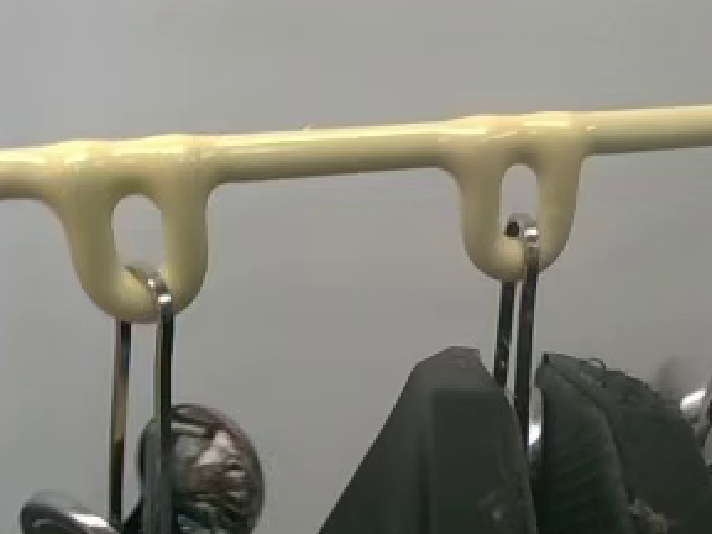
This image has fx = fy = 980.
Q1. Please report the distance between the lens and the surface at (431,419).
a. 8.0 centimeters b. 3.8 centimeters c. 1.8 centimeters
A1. a.

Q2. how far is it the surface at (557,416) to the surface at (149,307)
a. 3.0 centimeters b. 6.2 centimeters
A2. b.

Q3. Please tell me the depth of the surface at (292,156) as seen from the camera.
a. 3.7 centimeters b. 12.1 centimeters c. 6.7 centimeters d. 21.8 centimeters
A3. b.

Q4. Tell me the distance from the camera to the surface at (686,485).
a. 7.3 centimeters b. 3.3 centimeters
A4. a.

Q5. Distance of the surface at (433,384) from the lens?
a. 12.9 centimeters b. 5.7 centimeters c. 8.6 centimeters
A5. c.

